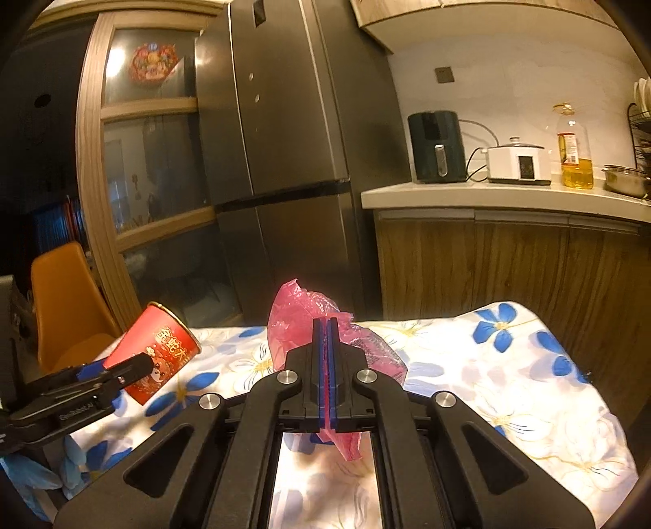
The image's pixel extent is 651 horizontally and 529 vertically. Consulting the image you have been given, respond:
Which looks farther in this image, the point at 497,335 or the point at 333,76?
the point at 333,76

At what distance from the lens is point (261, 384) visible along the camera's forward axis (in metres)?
0.07

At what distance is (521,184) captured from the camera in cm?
62.3

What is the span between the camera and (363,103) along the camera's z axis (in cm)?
75.5

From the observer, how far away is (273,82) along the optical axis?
0.64 m

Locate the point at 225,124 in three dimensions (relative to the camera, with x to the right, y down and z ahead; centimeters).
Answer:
(-39.3, -56.7, 83.9)

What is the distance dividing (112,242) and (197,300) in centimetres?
52.9

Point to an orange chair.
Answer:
(65,301)

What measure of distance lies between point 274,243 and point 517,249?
31.19 inches

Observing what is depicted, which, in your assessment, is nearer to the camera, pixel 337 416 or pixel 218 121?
pixel 337 416

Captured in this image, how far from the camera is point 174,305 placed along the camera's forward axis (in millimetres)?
1046

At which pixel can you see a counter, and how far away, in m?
(509,200), 0.500 m

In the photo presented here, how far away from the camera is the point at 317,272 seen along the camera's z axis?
82.1 centimetres

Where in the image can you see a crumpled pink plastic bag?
[301,322]

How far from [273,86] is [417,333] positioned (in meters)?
0.80

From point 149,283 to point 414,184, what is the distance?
3.896 ft

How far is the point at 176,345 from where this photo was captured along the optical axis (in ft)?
0.60

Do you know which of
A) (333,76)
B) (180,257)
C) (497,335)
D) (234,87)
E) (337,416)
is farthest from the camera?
(180,257)

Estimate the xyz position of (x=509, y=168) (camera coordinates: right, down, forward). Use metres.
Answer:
(0.637, -0.335, 0.641)

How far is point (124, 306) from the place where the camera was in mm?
807
